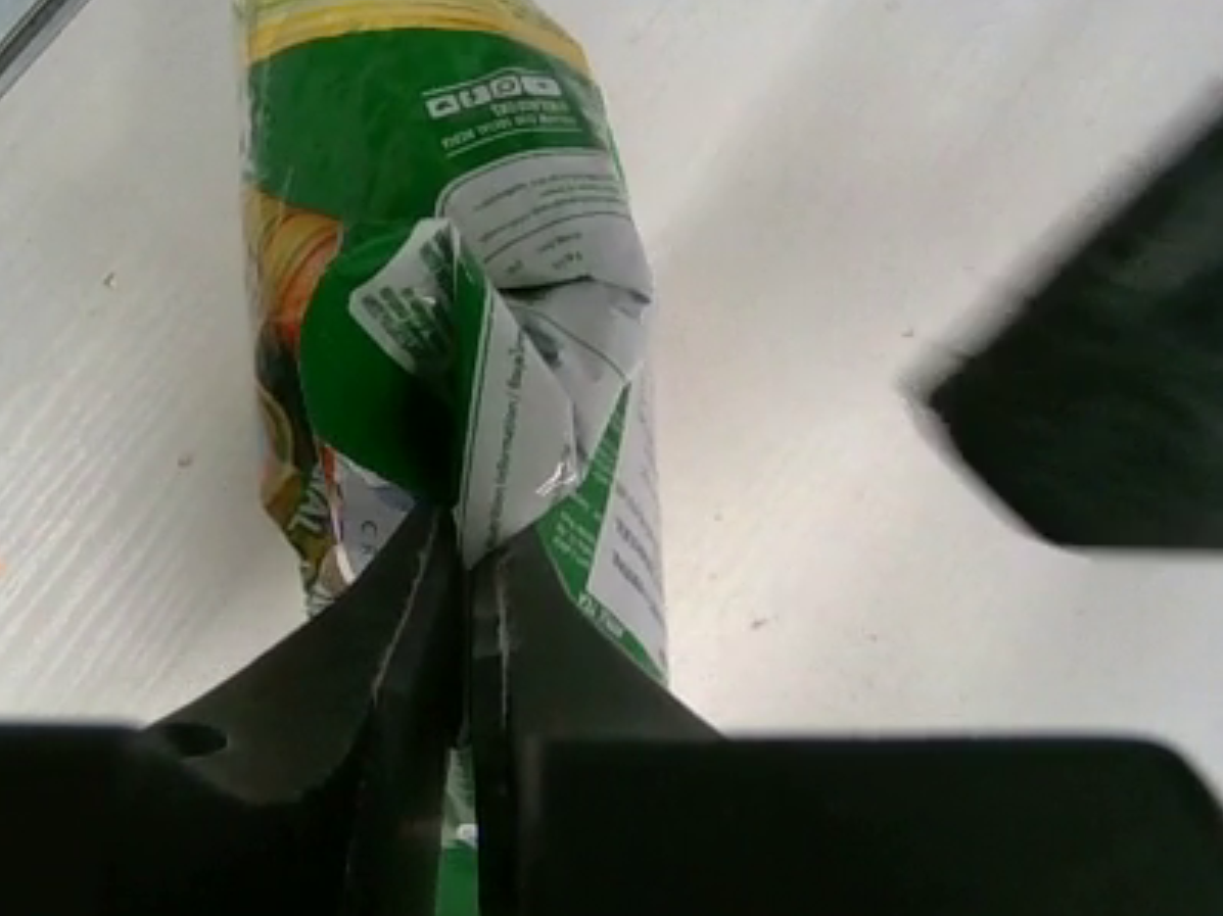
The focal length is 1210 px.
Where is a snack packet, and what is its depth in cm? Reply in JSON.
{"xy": [449, 274], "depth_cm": 13.0}
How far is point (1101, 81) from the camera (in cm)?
31.3
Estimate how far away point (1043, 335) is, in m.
0.072
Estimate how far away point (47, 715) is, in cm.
23.0
